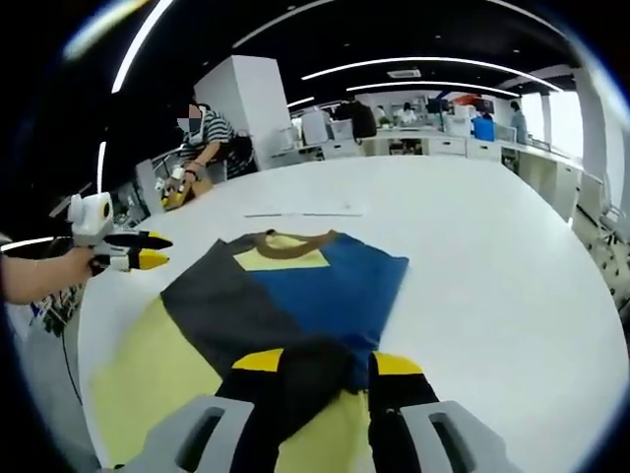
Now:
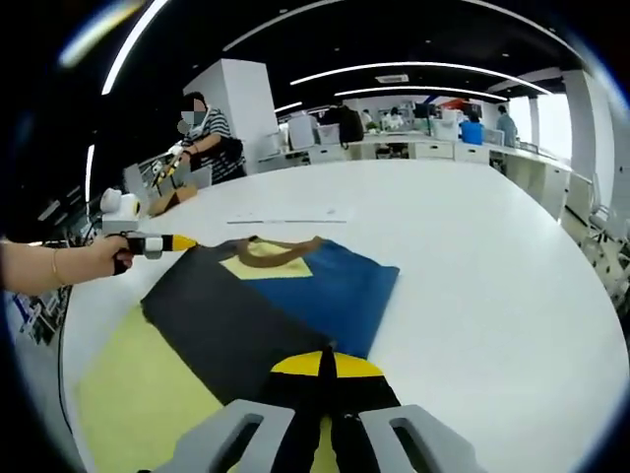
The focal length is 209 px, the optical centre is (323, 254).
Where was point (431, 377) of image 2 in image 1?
[436, 359]
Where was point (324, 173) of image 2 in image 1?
[338, 169]
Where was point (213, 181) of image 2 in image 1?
[228, 176]
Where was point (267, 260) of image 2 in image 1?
[285, 252]
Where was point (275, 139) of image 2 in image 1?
[288, 134]
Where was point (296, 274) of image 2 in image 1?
[314, 264]
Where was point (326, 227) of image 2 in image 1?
[342, 220]
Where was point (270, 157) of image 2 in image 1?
[283, 152]
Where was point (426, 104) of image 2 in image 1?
[439, 100]
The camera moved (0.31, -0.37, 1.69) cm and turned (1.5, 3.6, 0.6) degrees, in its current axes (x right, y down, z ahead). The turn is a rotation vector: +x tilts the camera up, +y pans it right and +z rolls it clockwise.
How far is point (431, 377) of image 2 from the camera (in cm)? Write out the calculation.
Same point in image 1: (436, 359)
Lens distortion: too large to triangulate
Estimated depth ≈ 11.0 cm
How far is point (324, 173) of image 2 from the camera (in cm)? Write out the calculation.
Same point in image 1: (338, 169)
Lens distortion: small
With the camera's turn undone = (338, 169) rotated by (-1.5, -3.6, -0.6) degrees = (324, 175)
Shift in y = 175 - 173 = 2 px, too small to triangulate
Estimated depth ≈ 69.1 cm
